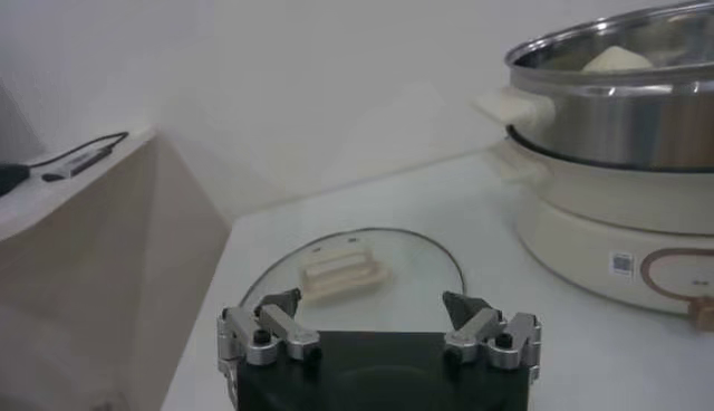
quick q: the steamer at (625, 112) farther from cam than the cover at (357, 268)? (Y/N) N
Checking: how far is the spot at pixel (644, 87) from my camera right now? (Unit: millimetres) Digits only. 250
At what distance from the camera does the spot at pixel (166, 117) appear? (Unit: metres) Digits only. 0.642
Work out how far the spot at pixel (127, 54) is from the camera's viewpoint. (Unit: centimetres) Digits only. 59.1
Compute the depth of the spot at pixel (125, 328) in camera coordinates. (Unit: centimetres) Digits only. 83.8
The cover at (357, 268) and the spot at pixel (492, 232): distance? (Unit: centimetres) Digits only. 19.5
